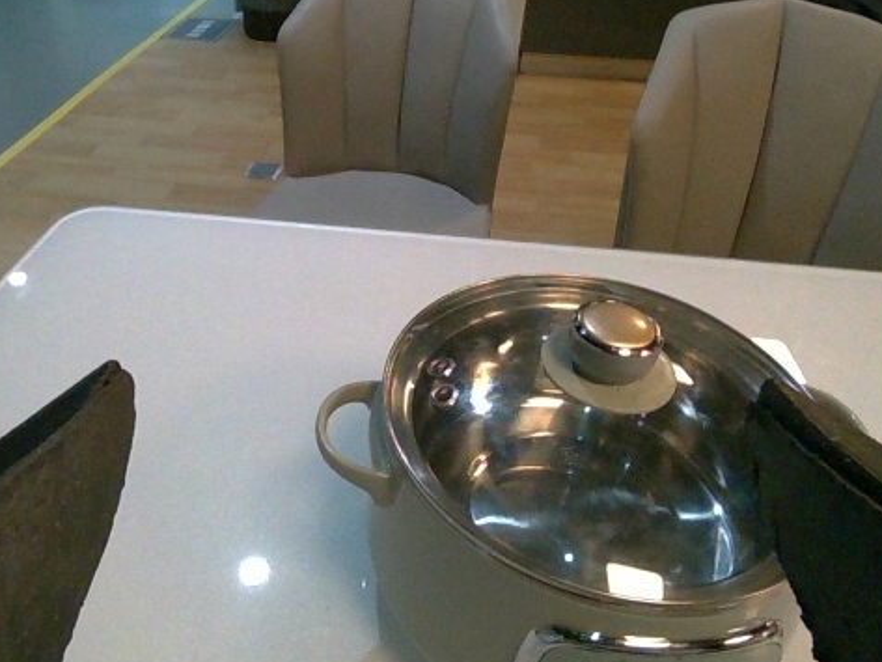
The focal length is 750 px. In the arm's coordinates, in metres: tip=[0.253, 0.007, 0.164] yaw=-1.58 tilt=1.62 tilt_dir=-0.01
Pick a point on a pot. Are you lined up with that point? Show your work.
Pot: at (465, 582)
Going straight down, the gripper lands: below the picture
Error right in the picture ≈ 0.042 m
Error up in the picture ≈ 0.148 m
Picture right, in the arm's axes = (cos(yaw), sin(yaw)) = (cos(-1.58), sin(-1.58)) = (-0.009, -1.000)
Picture up, in the arm's axes = (-sin(yaw), cos(yaw)) = (1.000, -0.009)
Move = error right × picture right + error up × picture up = 0.042 × (-0.009, -1.000) + 0.148 × (1.000, -0.009) = (0.148, -0.043) m
Goal = tip + move = (0.253, 0.007) + (0.148, -0.043) = (0.401, -0.036) m
Length of the move = √(0.148² + (-0.043)²) = 0.154 m
Lined up (within 0.02 m)? 0.154 ≥ 0.02, so no
